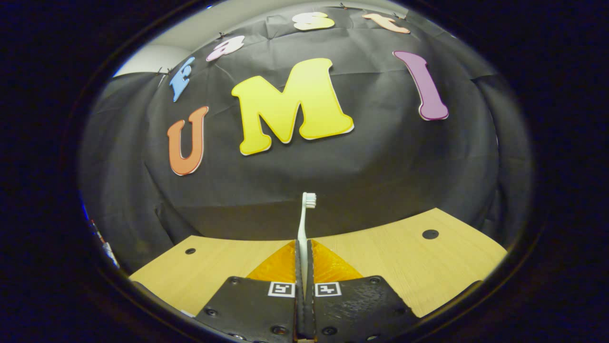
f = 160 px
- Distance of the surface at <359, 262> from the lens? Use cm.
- About 30.1 cm.
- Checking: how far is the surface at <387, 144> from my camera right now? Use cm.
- It's 35.1 cm away.
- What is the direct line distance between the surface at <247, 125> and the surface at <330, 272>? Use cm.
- The distance is about 44.5 cm.
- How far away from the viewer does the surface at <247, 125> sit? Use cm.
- Approximately 39.9 cm.
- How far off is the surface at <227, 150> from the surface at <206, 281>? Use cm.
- Looks like 43.8 cm.
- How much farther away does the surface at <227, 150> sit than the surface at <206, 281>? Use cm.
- Around 14.8 cm deeper.
